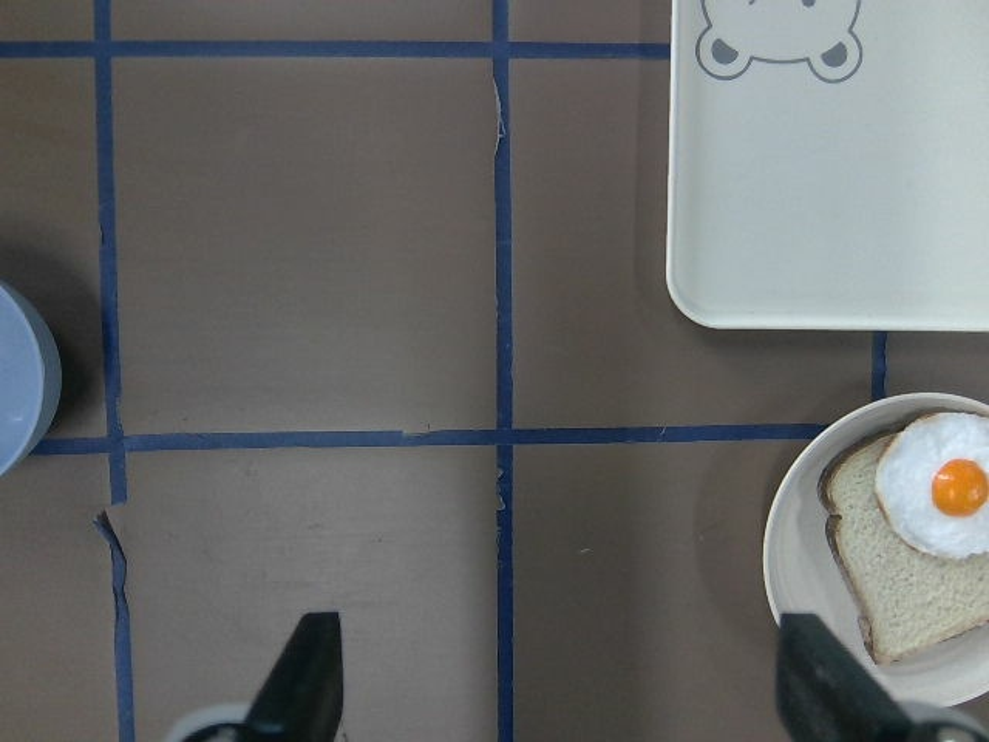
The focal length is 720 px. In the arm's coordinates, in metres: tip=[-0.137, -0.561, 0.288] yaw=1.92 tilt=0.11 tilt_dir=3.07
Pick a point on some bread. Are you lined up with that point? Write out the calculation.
Bread: at (918, 599)
Going straight down, the gripper lands at: (501, 461)
Gap right in the image ≈ 0.259 m
Gap up in the image ≈ -0.091 m
Image right, in the arm's axes = (cos(yaw), sin(yaw)) = (cos(1.92), sin(1.92)) = (-0.342, 0.940)
Image up, in the arm's axes = (-sin(yaw), cos(yaw)) = (-0.940, -0.342)
Move = gap right * image right + gap up * image up = 0.259 * (-0.342, 0.940) + (-0.091) * (-0.940, -0.342) = (-0.003, 0.275) m
Target = tip + move = (-0.137, -0.561) + (-0.003, 0.275) = (-0.140, -0.286) m
Length of the move = sqrt((-0.003)^2 + 0.275^2) = 0.275 m
Lined up (within 0.02 m)? 0.275 >= 0.02, so no
